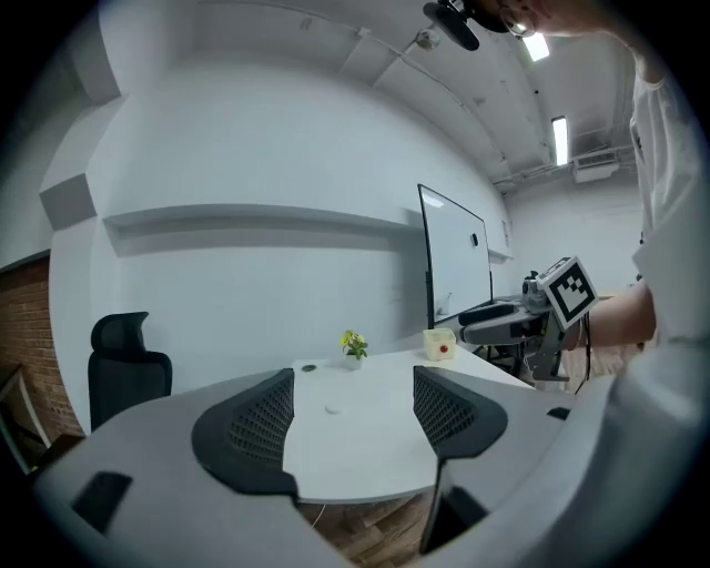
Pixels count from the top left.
The point at (343,377) vs the whiteboard at (455,261): is the first one nearer the camera?
Answer:
Yes
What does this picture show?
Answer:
A fisheye view past two dark gripper fingers shows a white table with a small potted plant and a pale box on it, with a black chair, a whiteboard and a person holding another gripper device nearby.
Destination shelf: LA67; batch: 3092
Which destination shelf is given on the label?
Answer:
Shelf LA67
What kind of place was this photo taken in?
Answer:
An indoor room with white walls, like an office or lab.
